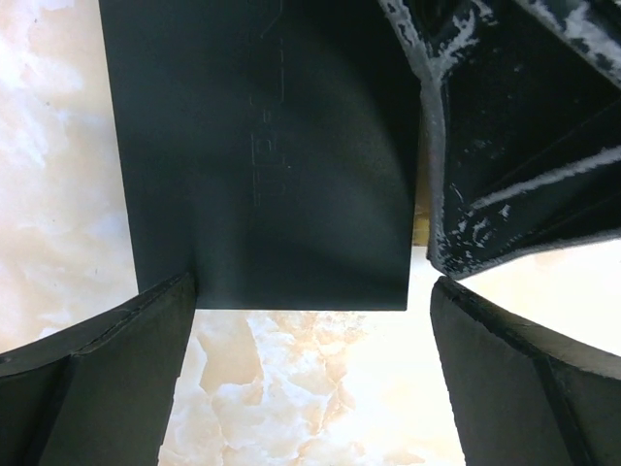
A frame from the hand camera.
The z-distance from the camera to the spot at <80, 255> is 17.7 cm.
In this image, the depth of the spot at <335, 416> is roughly 20.0 cm.
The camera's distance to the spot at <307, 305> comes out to 15.4 cm.
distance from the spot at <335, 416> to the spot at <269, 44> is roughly 16.4 cm
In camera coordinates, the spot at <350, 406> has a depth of 19.8 cm.
